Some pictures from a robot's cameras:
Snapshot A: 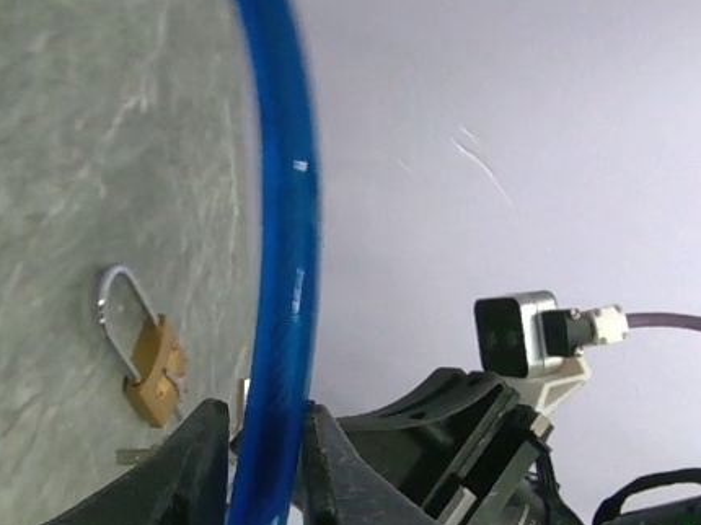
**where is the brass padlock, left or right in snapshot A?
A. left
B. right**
A

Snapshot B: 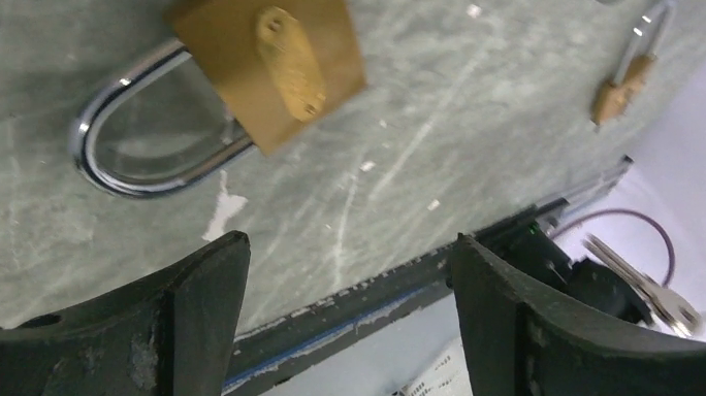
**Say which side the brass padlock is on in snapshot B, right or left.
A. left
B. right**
B

